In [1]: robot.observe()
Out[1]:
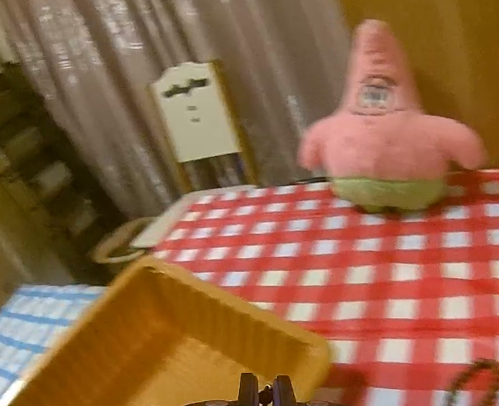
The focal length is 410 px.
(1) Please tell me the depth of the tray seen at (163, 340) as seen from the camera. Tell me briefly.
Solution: The tray seen at (163, 340) sits about 39.8cm away.
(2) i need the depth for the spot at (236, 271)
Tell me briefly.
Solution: It's roughly 53.9cm from the lens.
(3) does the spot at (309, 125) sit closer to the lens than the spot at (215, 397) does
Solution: No
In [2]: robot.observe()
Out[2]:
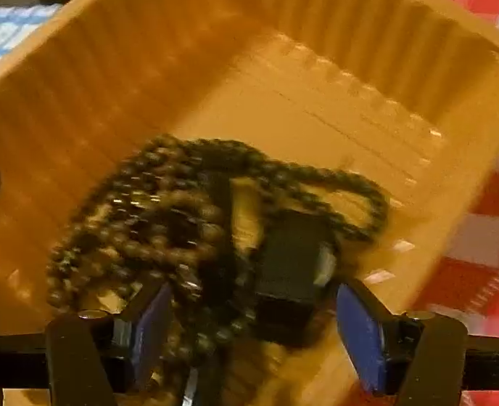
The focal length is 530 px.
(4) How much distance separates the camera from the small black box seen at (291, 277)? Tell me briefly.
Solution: Approximately 20.7cm.
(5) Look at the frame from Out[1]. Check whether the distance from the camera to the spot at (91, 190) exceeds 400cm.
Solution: No
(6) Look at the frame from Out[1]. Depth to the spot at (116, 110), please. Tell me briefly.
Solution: The camera is 187.0cm from the spot at (116, 110).
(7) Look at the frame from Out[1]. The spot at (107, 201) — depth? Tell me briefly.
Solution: 232.6cm from the camera.
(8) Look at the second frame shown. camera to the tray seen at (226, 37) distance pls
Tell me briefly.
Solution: It's 31.8cm away.
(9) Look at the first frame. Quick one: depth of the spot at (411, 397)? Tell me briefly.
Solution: The depth is 29.0cm.
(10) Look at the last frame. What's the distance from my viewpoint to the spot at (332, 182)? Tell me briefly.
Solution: It's 27.2cm away.
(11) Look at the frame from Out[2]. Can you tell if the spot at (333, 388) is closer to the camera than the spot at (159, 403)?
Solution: Yes
